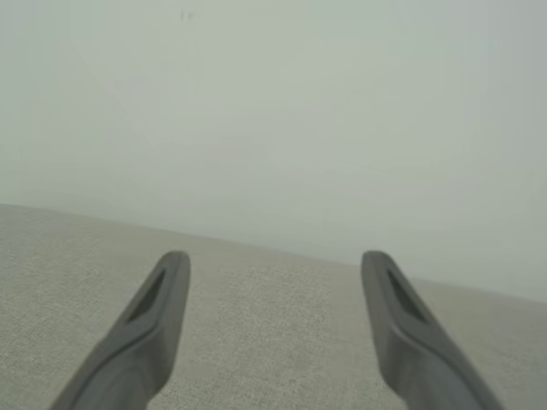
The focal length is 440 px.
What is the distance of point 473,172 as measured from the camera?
0.555 metres

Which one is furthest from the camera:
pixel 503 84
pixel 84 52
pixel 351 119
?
pixel 84 52

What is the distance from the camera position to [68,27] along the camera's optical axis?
26.60 inches

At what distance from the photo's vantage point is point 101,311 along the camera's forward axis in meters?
0.378

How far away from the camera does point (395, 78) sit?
547 mm

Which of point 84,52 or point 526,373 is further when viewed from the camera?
point 84,52

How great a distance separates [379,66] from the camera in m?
0.550

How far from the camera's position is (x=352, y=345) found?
345mm

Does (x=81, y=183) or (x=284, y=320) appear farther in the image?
(x=81, y=183)

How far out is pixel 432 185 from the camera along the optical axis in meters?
0.577

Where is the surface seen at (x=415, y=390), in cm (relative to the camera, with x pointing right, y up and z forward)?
(2.5, -3.3, 7.5)

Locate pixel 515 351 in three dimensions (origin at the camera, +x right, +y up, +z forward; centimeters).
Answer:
(20.0, -12.1, 34.8)

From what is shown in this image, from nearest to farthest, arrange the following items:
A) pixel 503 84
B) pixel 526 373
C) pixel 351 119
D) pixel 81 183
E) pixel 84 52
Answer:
pixel 526 373, pixel 503 84, pixel 351 119, pixel 84 52, pixel 81 183

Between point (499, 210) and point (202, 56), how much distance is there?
44.9cm

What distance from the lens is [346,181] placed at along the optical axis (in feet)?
2.013

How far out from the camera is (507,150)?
0.533 m

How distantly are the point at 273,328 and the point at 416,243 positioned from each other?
325 mm

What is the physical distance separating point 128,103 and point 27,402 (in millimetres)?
501

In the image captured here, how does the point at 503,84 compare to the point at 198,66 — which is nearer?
the point at 503,84

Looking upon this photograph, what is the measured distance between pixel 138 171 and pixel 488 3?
0.545 meters

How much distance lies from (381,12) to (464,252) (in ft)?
1.078

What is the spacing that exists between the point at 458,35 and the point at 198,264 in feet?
1.291

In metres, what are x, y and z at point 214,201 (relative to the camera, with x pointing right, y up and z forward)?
(-0.095, 0.005, 0.699)
